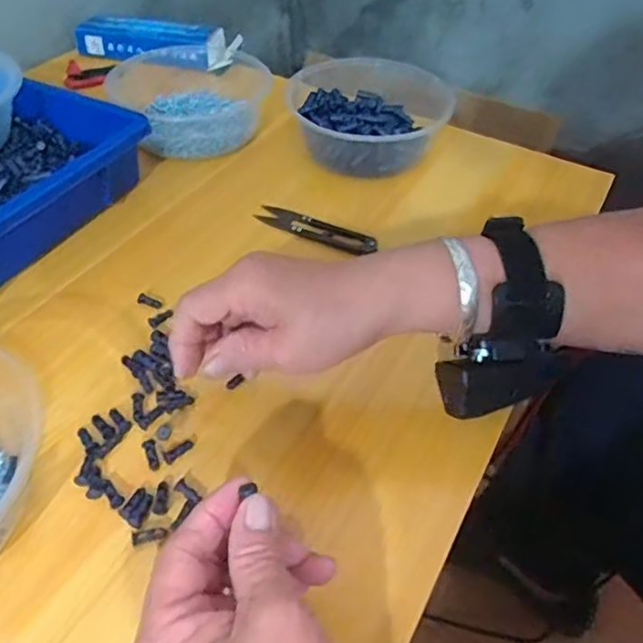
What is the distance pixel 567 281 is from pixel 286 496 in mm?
179

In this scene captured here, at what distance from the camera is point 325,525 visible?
1.059 ft

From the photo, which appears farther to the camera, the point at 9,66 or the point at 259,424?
the point at 9,66

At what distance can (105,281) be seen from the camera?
436 mm

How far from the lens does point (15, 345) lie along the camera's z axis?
39.6cm

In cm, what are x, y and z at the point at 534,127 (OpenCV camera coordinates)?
(34.1, -31.2, 97.7)

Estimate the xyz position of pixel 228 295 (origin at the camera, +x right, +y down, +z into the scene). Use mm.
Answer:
(-45, -13, 303)

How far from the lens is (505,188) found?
1.766ft

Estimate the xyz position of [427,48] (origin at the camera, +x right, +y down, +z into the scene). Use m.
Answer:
(0.184, -0.473, 1.042)

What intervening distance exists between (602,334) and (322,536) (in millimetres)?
174

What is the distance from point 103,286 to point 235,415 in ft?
0.483

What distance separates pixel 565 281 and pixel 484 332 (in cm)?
4.7

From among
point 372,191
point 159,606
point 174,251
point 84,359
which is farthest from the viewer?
point 372,191

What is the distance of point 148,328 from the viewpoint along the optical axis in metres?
0.402

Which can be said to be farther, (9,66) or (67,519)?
(9,66)

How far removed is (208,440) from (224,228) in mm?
191

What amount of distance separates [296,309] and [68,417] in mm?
156

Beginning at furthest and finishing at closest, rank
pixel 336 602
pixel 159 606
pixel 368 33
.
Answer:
1. pixel 368 33
2. pixel 336 602
3. pixel 159 606

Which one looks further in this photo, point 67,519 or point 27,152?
point 27,152

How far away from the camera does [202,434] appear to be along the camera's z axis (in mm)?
353

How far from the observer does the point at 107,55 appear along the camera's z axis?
67.2cm

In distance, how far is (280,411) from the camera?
1.198 feet

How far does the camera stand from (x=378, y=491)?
336 millimetres
